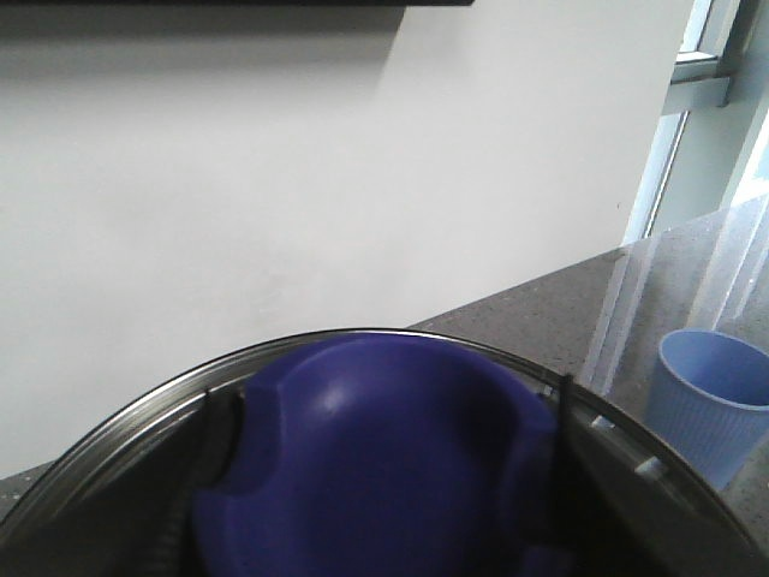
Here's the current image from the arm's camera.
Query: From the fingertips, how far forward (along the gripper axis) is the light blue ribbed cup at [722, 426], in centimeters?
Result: 20.3
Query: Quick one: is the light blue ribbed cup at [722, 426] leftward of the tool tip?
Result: no
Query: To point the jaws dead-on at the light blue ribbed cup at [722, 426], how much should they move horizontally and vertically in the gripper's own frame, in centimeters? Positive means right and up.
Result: 20.6, -14.5
